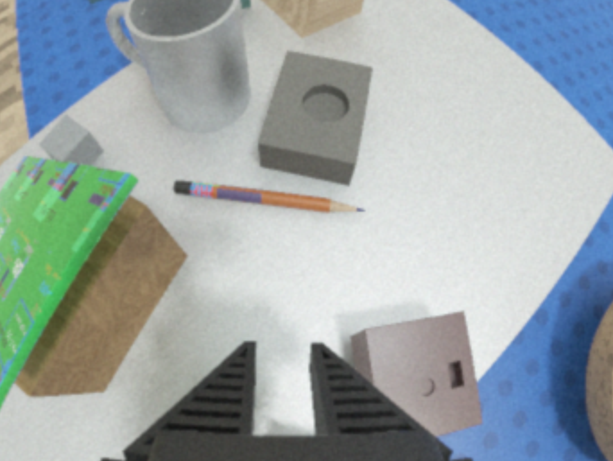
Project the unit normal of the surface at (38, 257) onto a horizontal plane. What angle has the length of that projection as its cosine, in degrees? Around 53°.
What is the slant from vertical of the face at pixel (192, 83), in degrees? Around 0°.
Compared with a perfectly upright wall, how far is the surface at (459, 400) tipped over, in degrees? Around 90°.
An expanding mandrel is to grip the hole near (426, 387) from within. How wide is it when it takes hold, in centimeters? Around 0.9 cm.
